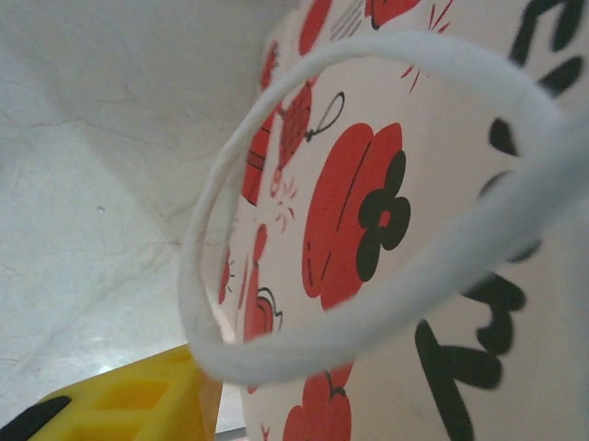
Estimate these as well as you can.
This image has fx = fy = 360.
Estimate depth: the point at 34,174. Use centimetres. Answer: 22.5
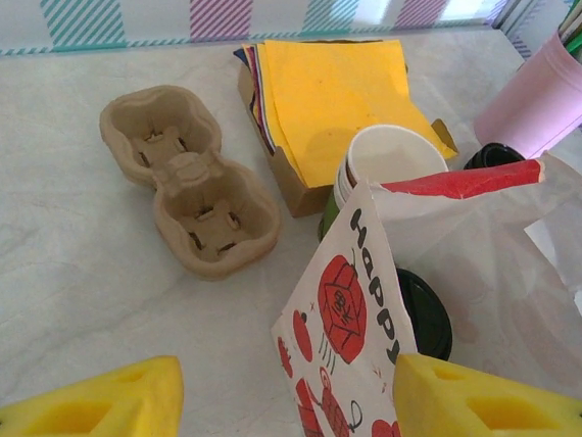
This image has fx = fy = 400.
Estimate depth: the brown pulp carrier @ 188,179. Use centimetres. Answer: 37.4
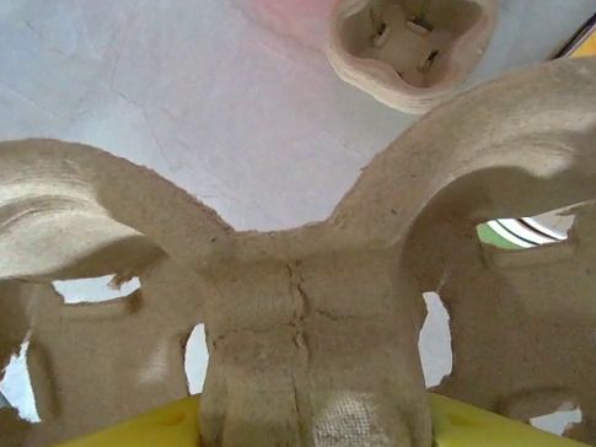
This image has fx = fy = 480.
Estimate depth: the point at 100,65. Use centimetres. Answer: 41.7
